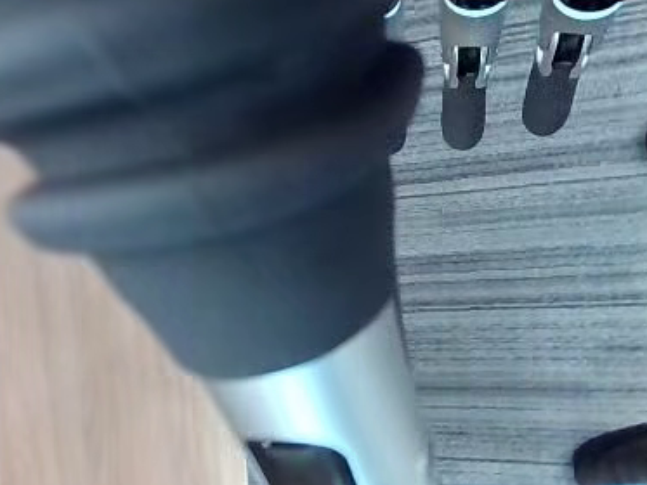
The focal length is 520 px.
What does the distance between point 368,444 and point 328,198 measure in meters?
0.033

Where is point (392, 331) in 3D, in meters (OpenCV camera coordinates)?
(0.008, 0.010, 0.061)

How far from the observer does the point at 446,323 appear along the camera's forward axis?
60.1 cm

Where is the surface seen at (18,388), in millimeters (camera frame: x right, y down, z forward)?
(-397, 194, 759)

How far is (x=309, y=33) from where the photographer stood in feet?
0.141

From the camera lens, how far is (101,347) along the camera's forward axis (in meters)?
0.708

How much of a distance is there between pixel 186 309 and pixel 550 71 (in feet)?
0.495

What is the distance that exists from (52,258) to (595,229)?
65.9cm

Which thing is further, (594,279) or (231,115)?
(594,279)

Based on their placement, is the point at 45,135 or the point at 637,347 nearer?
the point at 45,135

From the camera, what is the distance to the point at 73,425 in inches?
28.63

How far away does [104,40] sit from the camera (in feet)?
0.126

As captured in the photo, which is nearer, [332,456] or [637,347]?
[332,456]

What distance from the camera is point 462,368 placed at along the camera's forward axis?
0.597 meters

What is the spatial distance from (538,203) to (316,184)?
1.840 feet

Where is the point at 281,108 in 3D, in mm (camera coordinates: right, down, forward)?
(-3, -11, 43)

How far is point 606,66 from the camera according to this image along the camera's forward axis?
51.9cm

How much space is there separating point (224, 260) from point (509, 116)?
57.4cm

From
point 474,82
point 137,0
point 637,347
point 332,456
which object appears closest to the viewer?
point 137,0

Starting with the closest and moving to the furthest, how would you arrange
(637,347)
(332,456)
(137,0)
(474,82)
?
1. (137,0)
2. (332,456)
3. (474,82)
4. (637,347)

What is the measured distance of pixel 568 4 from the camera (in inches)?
4.61

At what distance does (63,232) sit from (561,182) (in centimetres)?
56.8

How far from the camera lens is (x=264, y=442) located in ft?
0.198
